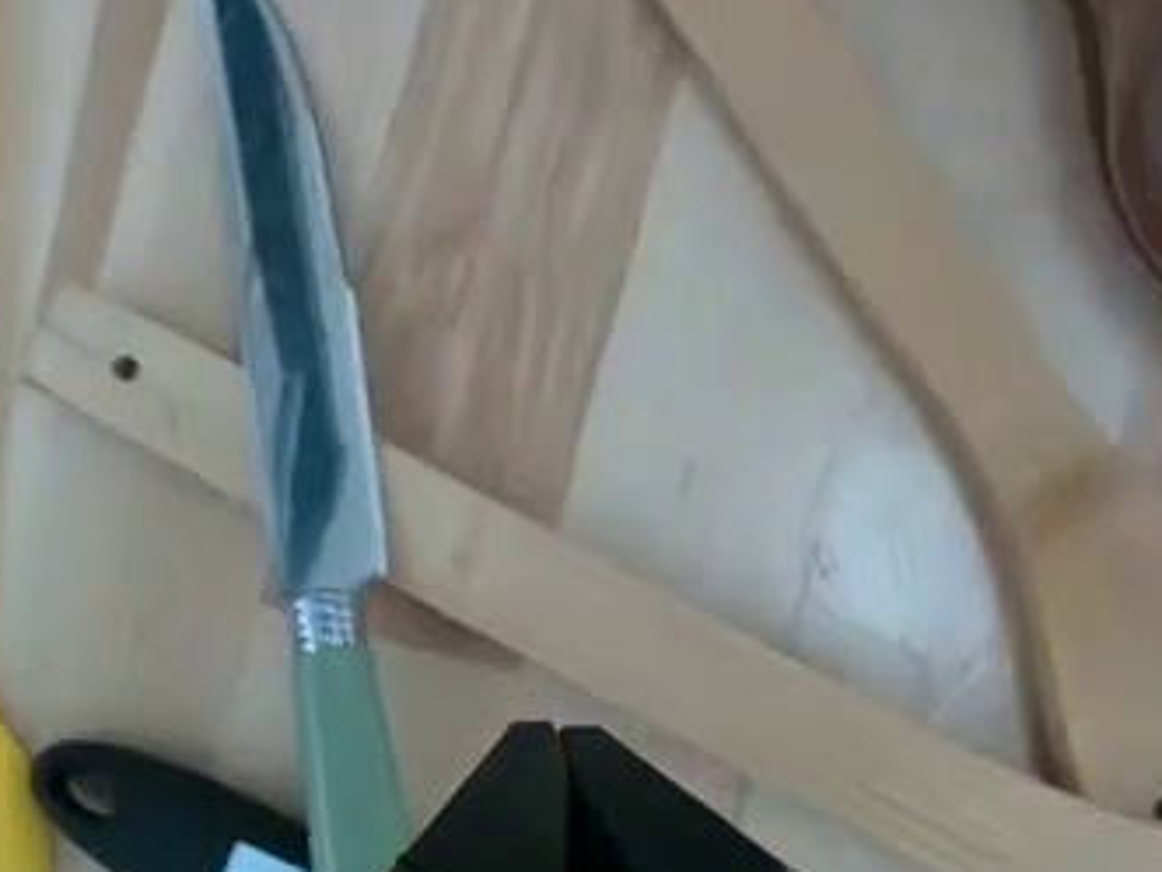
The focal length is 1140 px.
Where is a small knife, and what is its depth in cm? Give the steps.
Location: (302, 499)
Endpoints: (253, 444), (367, 430)
Apparent size = √((367 - 253)² + (444 - 430)²) = 115 px
Real size ≈ 1.9 cm
Distance = focal length × real size / apparent size = 1140 × 1.9 / 115 = 18.8 cm
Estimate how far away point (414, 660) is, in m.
0.197
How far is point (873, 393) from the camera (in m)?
0.191
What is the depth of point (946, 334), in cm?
18.6
